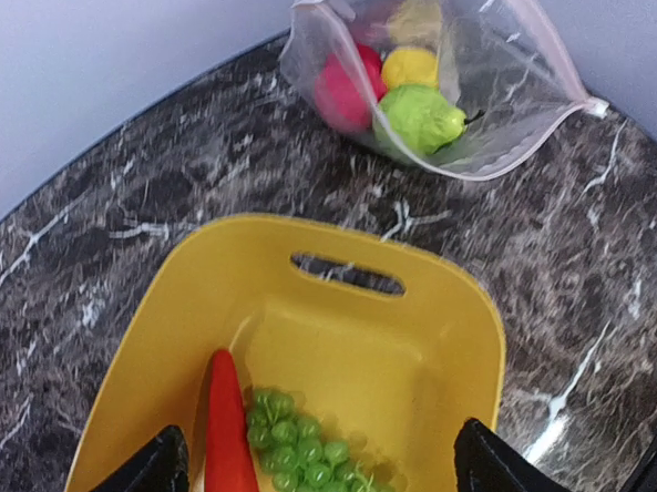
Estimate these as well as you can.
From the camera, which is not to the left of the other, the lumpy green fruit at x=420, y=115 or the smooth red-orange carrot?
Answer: the lumpy green fruit
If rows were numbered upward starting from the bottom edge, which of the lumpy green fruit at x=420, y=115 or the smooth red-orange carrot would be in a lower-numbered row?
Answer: the smooth red-orange carrot
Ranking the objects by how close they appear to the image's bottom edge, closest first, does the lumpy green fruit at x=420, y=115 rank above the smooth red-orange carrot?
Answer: no
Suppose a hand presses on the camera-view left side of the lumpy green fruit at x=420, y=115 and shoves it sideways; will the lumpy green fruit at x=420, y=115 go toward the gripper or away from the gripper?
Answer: away from the gripper
